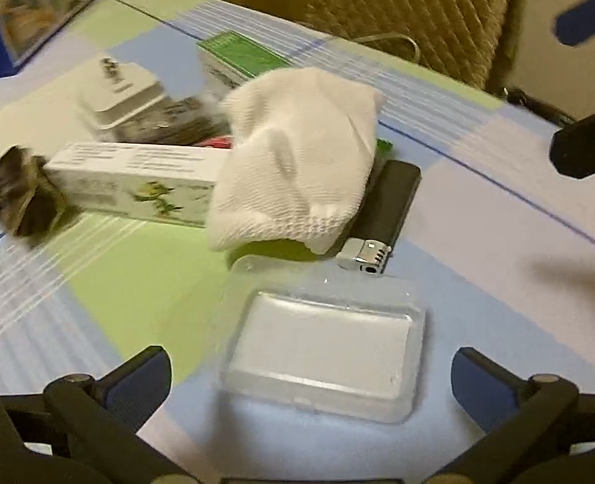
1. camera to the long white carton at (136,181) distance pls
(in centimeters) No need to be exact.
Its depth is about 25 cm.
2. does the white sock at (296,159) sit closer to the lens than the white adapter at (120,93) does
Yes.
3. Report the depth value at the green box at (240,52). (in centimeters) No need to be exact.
I'd say 29 cm.
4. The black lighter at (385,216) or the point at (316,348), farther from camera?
The more distant is the black lighter at (385,216).
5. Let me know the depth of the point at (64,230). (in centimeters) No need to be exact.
27 cm.
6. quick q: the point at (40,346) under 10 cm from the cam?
No.
